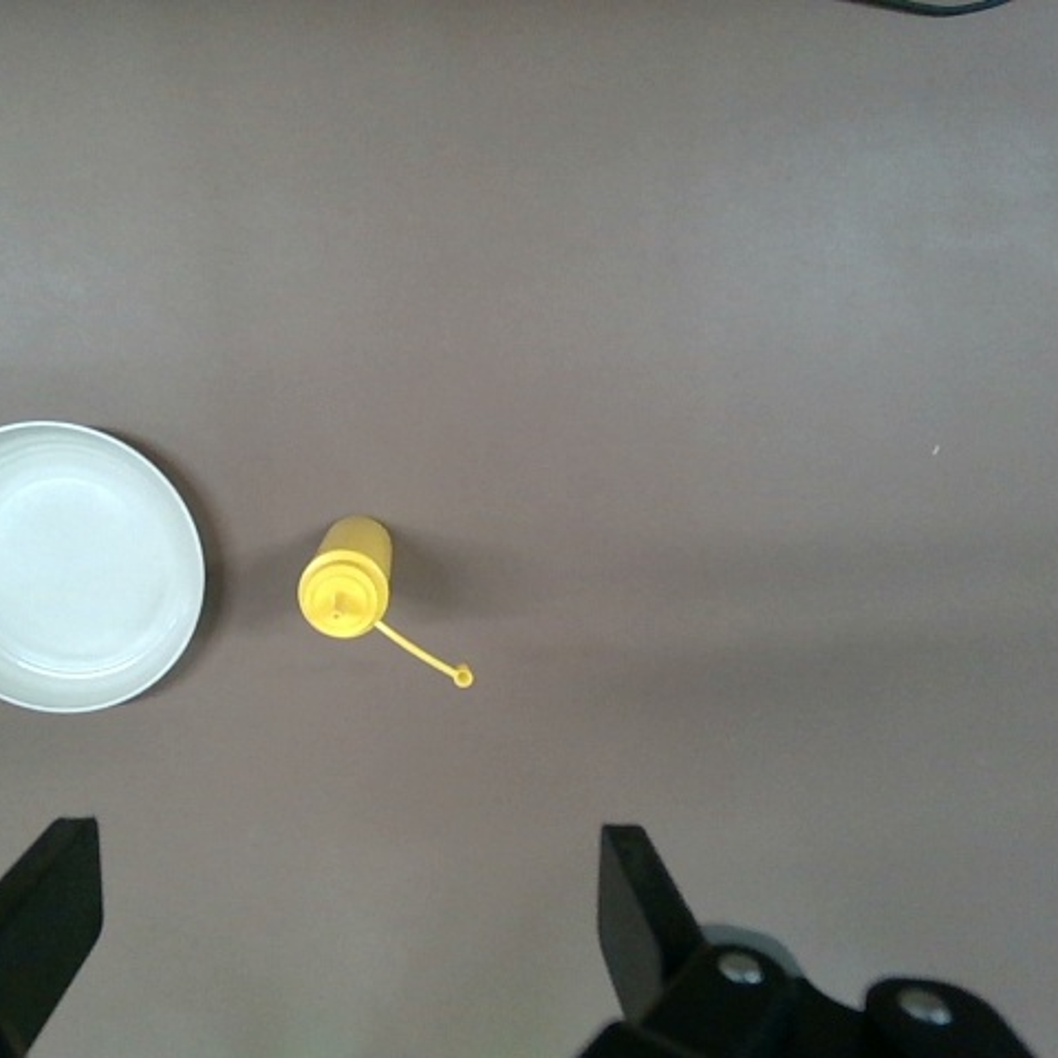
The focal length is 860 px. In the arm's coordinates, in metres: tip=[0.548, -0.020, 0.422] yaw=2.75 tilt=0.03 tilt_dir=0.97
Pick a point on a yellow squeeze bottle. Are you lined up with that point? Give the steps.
Yellow squeeze bottle: at (347, 574)
Spot straight below the gripper: (395, 529)
Gap right in the picture ≈ -0.023 m
Gap up in the picture ≈ -0.002 m
Picture right, in the arm's axes = (cos(yaw), sin(yaw)) = (cos(2.75), sin(2.75)) = (-0.924, 0.382)
Picture up, in the arm's axes = (-sin(yaw), cos(yaw)) = (-0.382, -0.924)
Move = gap right * picture right + gap up * picture up = -0.023 * (-0.924, 0.382) + (-0.002) * (-0.382, -0.924) = (0.022, -0.007) m
New position = tip + move = (0.548, -0.020) + (0.022, -0.007) = (0.570, -0.027) m
Length of the move = sqrt(0.022^2 + (-0.007)^2) = 0.023 m
Lined up (within 0.02 m)? 0.023 >= 0.02, so no
